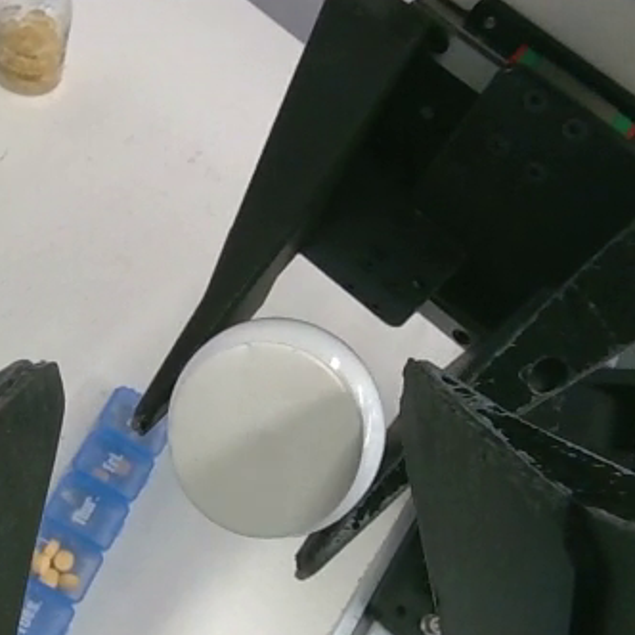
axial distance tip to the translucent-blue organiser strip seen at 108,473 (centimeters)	9.4
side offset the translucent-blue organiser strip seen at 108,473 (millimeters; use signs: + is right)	-64
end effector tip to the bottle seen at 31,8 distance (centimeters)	39.6
